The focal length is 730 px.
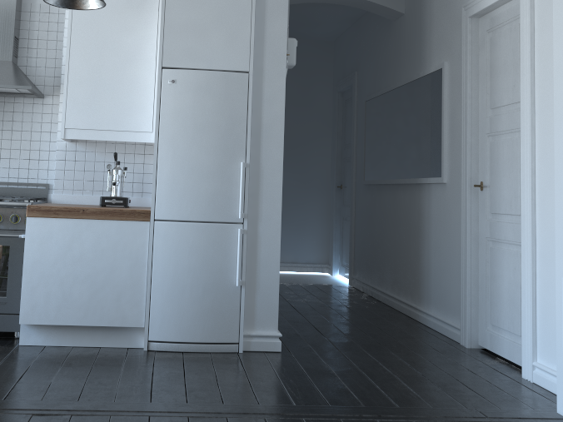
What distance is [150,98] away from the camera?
500cm

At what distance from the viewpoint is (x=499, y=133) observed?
5.05 meters

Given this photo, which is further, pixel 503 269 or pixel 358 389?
pixel 503 269

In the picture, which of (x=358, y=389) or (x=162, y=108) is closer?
(x=358, y=389)

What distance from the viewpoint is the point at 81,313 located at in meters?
4.67

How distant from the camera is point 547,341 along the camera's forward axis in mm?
4362

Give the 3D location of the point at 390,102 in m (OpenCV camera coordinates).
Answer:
(1.07, -1.06, 7.22)

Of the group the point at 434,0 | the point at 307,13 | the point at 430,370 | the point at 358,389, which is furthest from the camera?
the point at 307,13

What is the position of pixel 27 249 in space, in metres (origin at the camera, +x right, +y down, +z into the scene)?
(-1.60, 0.24, 4.60)

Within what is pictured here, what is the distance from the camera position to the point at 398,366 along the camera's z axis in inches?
185

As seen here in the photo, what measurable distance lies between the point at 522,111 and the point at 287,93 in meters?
5.47

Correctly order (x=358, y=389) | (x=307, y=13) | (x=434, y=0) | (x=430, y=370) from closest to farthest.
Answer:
1. (x=358, y=389)
2. (x=430, y=370)
3. (x=434, y=0)
4. (x=307, y=13)

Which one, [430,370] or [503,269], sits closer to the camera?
[430,370]

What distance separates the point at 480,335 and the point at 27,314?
306cm

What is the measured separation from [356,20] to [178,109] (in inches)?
177

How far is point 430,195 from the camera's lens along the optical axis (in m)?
6.17

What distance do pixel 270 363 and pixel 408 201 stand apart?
104 inches

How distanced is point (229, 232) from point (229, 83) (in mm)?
969

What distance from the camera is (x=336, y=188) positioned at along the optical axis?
31.2 feet

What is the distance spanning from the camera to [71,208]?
463 centimetres

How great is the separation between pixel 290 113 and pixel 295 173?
802mm

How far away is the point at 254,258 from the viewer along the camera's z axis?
489 cm

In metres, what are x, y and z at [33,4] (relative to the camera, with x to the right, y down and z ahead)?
(-1.89, -1.57, 5.35)
